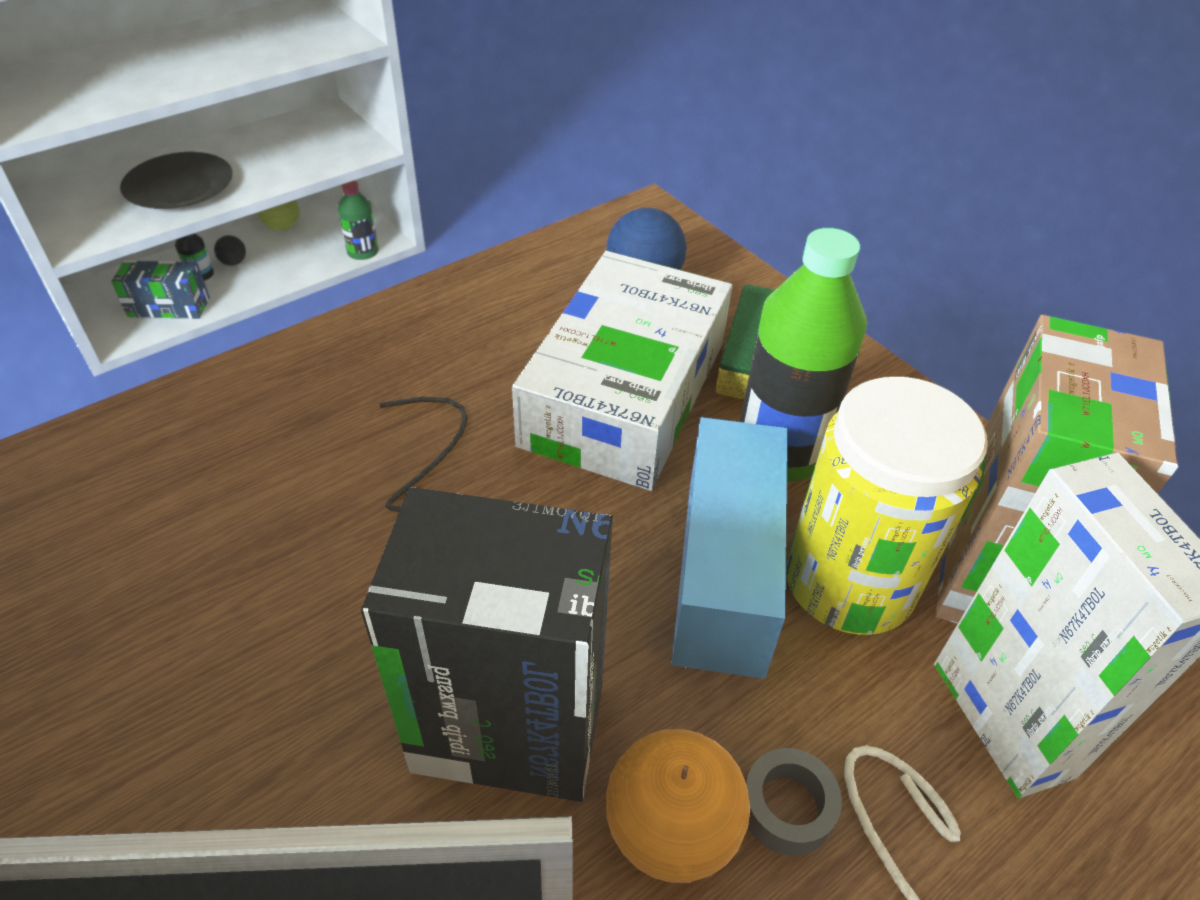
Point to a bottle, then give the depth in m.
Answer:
[807, 349], 0.546 m

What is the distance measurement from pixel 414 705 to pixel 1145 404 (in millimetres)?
387

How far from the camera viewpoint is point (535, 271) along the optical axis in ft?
2.586

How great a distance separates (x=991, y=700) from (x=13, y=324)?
1745 millimetres

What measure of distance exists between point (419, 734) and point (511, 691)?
77mm

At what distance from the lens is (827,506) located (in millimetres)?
495

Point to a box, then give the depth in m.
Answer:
[621, 369], 0.618 m

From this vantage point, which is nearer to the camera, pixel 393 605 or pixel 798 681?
pixel 393 605

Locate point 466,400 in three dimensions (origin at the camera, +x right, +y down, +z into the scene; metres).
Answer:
(-0.099, -0.037, 0.679)

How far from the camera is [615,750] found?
500mm

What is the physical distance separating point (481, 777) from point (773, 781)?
0.511 feet

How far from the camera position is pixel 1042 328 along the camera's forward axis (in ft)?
1.617

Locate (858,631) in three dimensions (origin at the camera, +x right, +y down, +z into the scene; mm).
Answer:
(154, 108, 544)

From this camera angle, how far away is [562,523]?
401 mm

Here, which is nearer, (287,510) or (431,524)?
(431,524)

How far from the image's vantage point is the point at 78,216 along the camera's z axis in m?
1.499

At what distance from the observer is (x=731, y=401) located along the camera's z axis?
2.253 feet

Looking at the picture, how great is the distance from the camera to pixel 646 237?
2.379 ft

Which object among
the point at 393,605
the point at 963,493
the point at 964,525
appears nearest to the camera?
the point at 393,605
